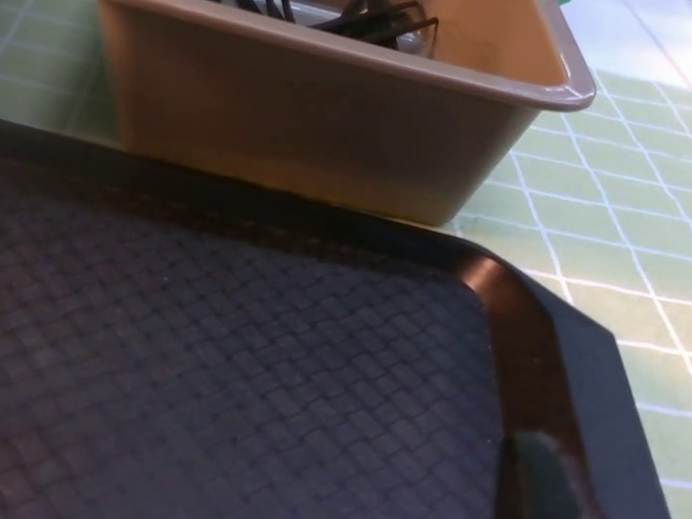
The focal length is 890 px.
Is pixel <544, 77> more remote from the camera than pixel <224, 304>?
yes
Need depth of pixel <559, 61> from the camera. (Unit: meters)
0.400
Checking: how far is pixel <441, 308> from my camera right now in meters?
0.366
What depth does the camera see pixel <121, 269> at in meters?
0.333
